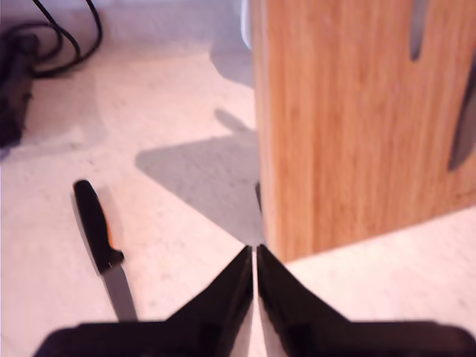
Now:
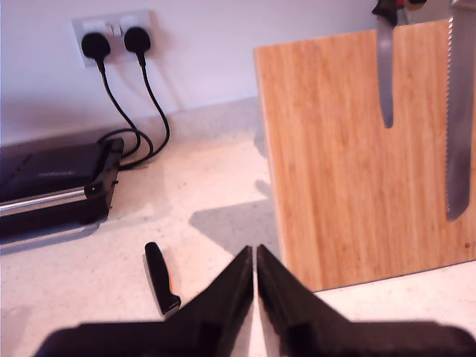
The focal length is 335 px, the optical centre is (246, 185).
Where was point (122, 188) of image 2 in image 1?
[39, 103]
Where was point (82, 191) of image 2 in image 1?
out of view
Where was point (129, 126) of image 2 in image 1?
[45, 20]
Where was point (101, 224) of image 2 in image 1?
[12, 150]
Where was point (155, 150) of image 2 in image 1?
[82, 55]
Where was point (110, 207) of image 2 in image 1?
[23, 128]
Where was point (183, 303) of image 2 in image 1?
[128, 259]
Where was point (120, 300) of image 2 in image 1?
[44, 256]
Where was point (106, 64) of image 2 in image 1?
out of view
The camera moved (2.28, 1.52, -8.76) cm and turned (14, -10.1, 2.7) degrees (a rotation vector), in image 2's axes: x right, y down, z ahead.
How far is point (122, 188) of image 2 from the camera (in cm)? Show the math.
Match in image 1: (39, 103)
Lens distortion: small
Without the rotation = (39, 103) rotated by (-14, 10.1, -2.7) degrees = (116, 197)
Parallax in y = 197 - 188 = 9 px, too small to triangulate
Depth by eye: about 68.2 cm
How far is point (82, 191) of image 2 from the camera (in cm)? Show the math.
Match in image 1: out of view, so can't triangulate
Depth by eye: about 49.5 cm
